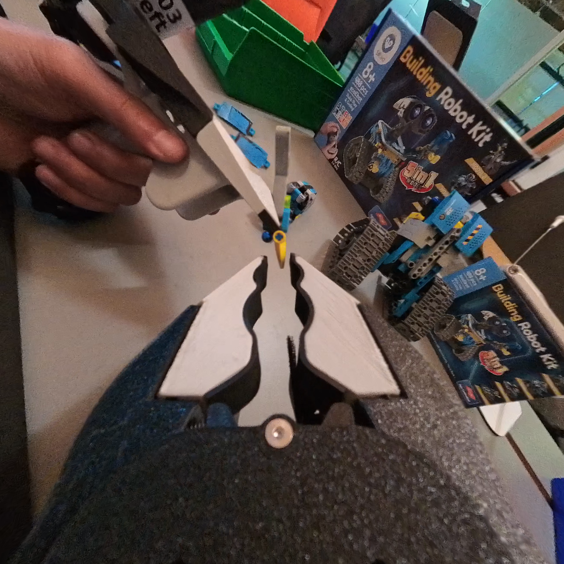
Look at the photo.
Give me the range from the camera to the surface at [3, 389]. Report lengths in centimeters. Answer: Approximately 11.5 cm.
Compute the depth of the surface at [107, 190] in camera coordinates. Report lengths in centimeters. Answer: Approximately 15.5 cm.
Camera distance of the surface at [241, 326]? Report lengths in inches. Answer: Approximately 3.3 in.
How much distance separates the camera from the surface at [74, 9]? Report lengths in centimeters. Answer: Approximately 13.3 cm.
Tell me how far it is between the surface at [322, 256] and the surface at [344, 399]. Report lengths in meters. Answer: Approximately 0.287 m.
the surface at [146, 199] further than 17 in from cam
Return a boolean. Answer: False
